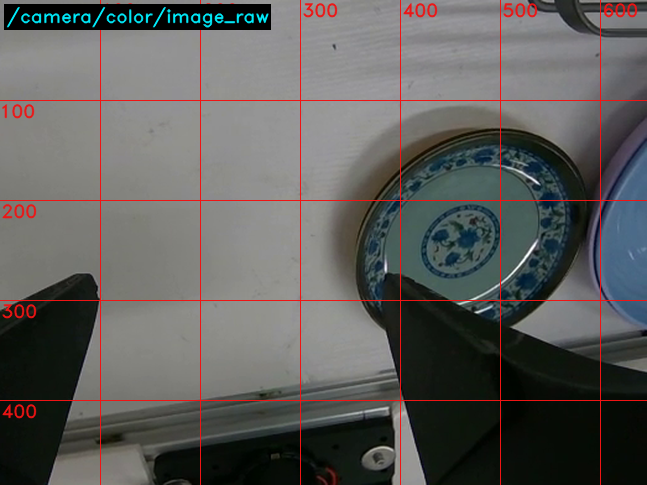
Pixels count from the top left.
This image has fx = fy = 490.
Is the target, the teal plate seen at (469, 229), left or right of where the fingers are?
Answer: right
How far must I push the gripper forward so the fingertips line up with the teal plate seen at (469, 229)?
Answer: 117 millimetres
